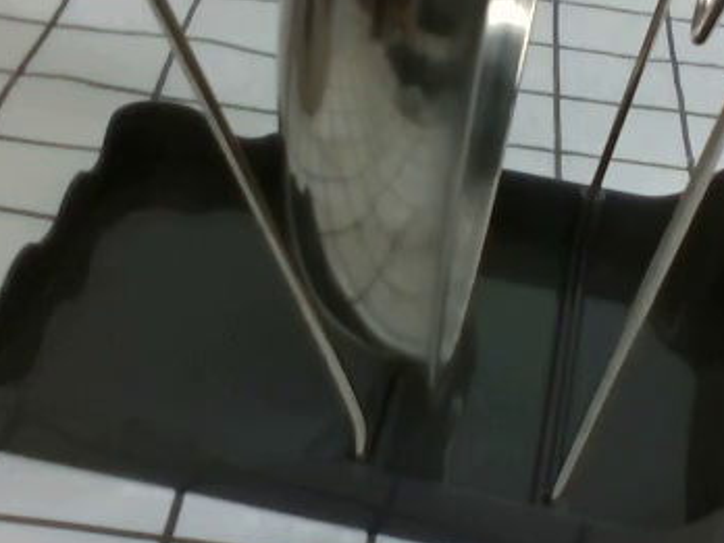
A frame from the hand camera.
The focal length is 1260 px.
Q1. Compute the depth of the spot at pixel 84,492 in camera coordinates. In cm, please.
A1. I'd estimate 32.5 centimeters.

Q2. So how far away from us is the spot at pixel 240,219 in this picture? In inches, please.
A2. Maybe 16.5 inches.

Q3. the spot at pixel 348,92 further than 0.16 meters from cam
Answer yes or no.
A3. yes

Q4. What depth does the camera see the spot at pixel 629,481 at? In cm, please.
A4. 34.2 centimeters from the camera.

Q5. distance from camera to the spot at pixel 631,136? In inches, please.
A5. Around 19.2 inches.

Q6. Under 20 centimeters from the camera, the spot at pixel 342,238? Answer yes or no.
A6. no

